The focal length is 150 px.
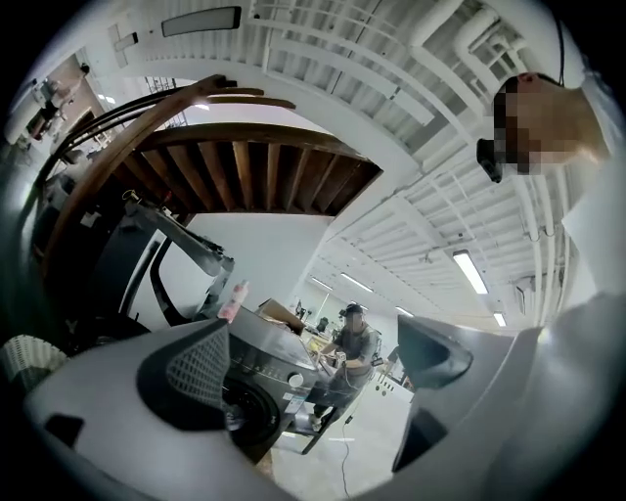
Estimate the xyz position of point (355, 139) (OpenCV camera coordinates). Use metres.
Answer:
(0.342, -0.905, 1.009)

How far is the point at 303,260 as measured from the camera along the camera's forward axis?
2.12m

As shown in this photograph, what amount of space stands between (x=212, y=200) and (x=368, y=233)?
244.4 cm

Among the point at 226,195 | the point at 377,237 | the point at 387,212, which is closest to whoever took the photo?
the point at 226,195

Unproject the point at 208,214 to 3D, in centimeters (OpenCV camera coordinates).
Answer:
(-147.8, -50.6, 180.0)

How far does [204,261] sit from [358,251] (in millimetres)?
2777

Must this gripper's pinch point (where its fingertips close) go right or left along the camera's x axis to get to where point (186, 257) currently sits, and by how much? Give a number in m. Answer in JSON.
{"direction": "left", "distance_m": 0.681}

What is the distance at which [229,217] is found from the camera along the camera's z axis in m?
1.88

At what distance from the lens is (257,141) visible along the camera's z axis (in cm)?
88.0

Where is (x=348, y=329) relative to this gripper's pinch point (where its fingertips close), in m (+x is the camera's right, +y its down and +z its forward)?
(0.380, 0.815, 1.377)

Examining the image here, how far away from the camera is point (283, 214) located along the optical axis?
2.11 m

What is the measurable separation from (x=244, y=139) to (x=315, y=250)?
165.3 centimetres

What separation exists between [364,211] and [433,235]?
3.091 ft

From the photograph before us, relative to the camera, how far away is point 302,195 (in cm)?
183.6

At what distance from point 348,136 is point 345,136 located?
0.96 inches

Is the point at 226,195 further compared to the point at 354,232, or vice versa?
the point at 354,232

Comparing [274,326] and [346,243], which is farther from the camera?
[346,243]

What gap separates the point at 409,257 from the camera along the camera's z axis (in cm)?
239.9

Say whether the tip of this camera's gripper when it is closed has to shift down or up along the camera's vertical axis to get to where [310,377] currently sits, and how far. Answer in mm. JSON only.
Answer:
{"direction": "down", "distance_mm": 526}

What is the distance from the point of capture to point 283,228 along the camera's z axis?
2.08m

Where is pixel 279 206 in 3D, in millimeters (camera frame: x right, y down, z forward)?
(-492, -629, 2046)

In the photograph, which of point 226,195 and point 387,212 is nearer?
point 226,195

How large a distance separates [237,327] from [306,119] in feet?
5.16

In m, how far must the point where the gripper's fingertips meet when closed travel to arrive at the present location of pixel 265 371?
0.63

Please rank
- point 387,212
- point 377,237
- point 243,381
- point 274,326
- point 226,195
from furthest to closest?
1. point 377,237
2. point 387,212
3. point 226,195
4. point 274,326
5. point 243,381

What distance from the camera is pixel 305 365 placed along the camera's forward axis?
58.2 cm

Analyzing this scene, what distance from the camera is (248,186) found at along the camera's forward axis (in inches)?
60.08
